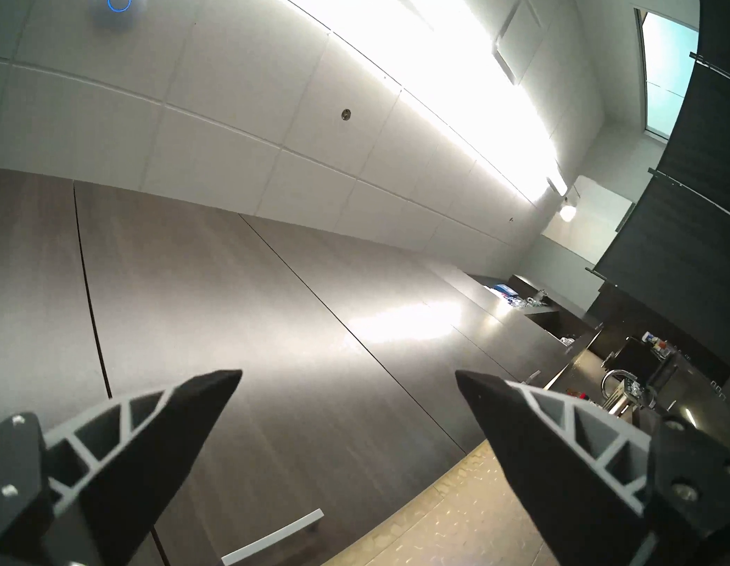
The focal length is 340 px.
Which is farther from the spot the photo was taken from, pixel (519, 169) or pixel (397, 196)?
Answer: I think pixel (519, 169).
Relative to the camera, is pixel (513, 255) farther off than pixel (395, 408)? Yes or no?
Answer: Yes
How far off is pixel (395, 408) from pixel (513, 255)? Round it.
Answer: approx 5.4 m
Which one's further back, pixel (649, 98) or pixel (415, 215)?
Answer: Pixel (649, 98), by depth.
